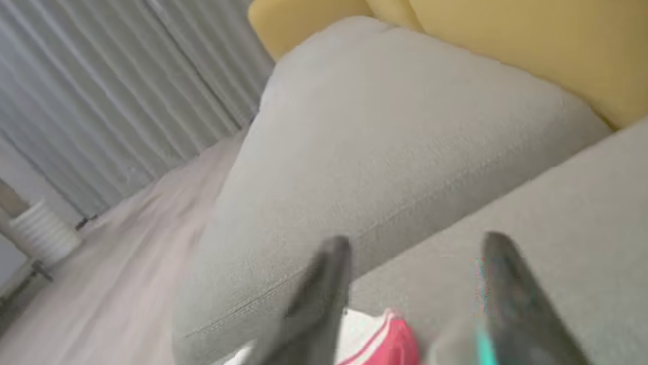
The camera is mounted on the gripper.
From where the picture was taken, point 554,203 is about 0.28m away.
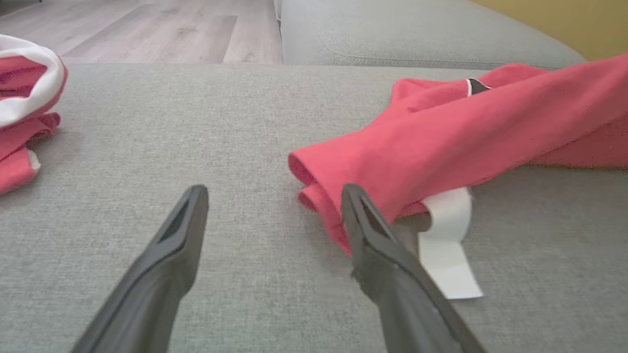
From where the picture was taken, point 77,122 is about 0.25m away.
